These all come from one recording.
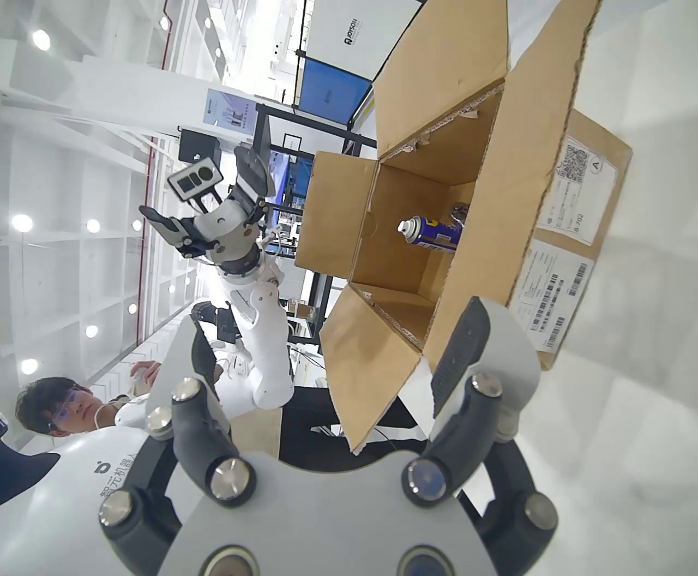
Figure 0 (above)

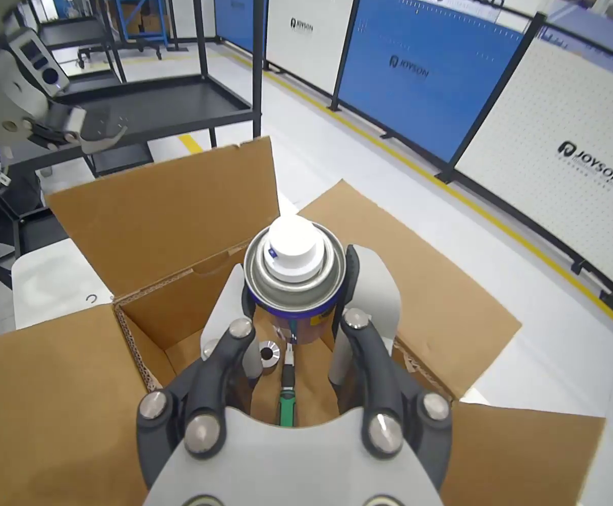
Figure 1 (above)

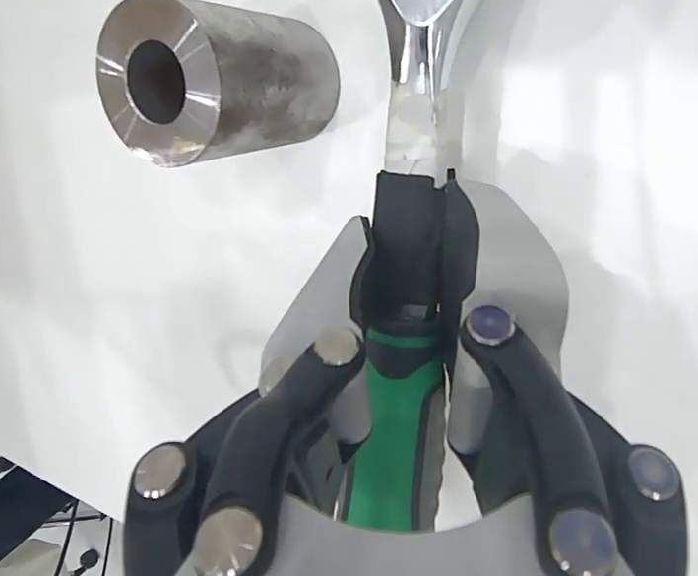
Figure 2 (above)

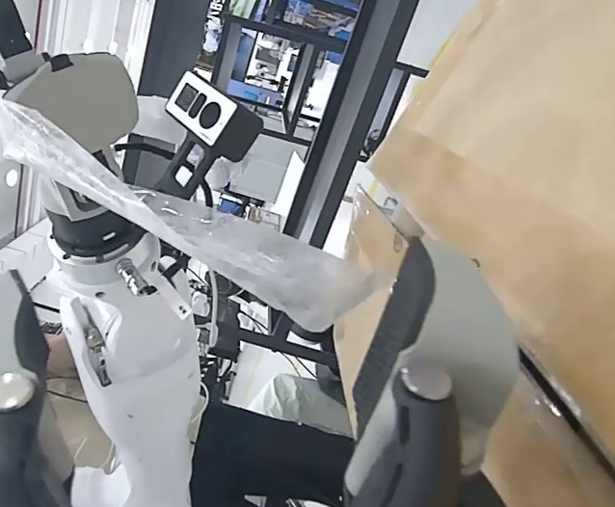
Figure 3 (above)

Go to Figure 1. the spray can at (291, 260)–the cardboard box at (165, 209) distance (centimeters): 21.9
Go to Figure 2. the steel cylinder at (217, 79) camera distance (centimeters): 10.3
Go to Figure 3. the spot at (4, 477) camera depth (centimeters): 6.4
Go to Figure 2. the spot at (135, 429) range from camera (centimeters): 26.6
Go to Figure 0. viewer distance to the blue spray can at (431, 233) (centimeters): 38.5
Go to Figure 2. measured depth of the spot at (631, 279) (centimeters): 12.1
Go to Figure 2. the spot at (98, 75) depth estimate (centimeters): 11.6
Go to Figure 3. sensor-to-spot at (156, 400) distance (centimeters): 40.4
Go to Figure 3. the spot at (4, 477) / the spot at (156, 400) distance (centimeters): 36.5
